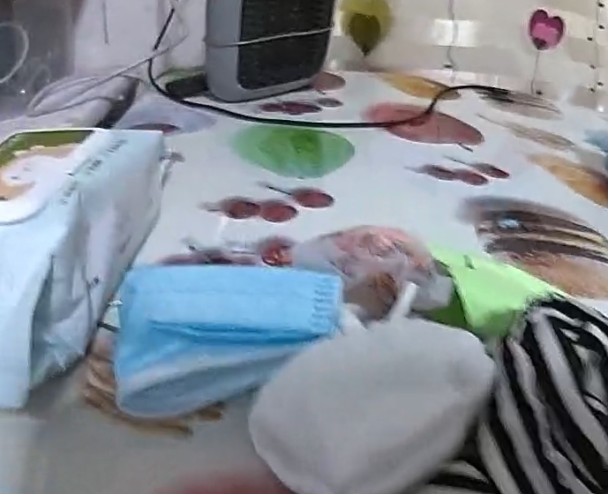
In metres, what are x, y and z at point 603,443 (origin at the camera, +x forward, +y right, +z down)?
(0.120, 0.079, 0.048)

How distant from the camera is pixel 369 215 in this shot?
0.980 feet

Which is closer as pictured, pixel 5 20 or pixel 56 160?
pixel 56 160

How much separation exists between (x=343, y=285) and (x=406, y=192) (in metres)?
0.147

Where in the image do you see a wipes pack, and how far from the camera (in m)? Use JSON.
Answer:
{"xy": [15, 250], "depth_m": 0.167}

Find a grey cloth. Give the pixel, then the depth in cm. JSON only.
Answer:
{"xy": [369, 411], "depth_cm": 13.5}

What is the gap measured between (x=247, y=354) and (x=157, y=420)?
4.2 centimetres

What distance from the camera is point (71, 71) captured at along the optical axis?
59.0 centimetres

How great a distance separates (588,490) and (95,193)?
0.197 m

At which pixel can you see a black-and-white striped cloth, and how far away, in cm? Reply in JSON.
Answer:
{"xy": [552, 455], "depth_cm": 12.2}

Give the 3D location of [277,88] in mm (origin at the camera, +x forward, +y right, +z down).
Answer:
(464, -25, -140)

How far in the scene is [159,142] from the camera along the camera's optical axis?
0.884ft

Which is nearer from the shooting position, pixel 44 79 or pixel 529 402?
pixel 529 402

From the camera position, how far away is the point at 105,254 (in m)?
0.215

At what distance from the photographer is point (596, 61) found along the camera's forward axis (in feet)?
1.870

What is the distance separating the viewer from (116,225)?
22.1 cm

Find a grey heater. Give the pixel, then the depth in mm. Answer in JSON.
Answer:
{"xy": [270, 23], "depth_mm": 417}

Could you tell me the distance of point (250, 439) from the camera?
17.5 cm

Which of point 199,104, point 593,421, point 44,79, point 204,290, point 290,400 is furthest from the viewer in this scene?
point 44,79

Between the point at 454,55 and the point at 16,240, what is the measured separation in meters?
0.499

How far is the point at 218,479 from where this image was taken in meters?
0.162
